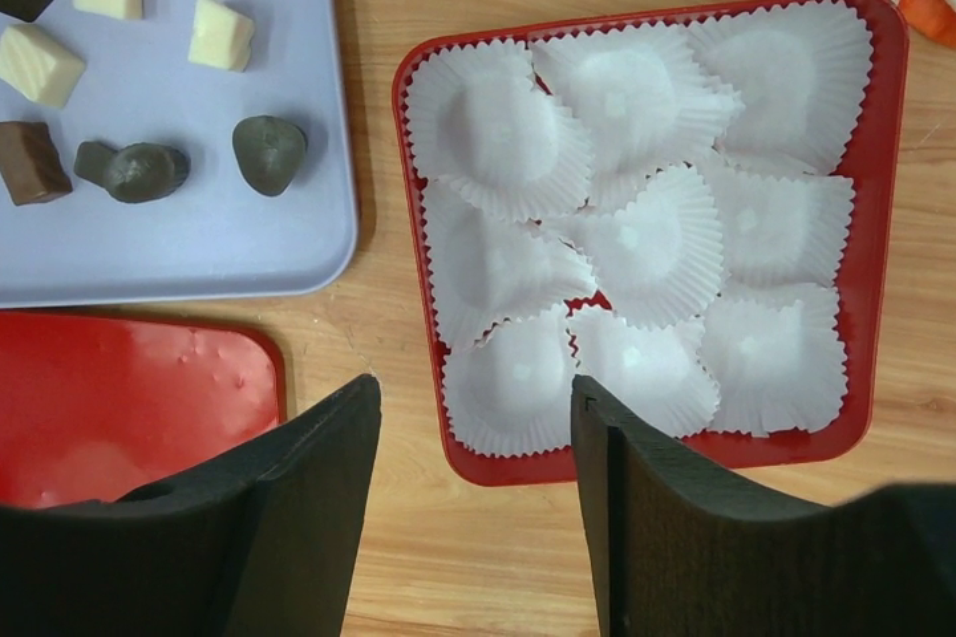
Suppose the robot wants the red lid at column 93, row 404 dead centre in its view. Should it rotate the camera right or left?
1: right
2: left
2
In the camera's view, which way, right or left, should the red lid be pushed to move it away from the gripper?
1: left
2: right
1
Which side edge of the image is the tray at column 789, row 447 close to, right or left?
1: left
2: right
2
